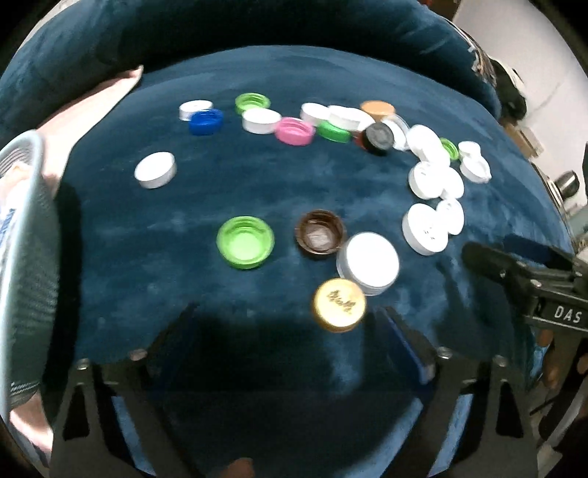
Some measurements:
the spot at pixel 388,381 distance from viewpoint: 11 cm
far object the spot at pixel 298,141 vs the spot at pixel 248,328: the spot at pixel 298,141
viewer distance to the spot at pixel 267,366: 11 cm
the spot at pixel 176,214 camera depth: 14 cm
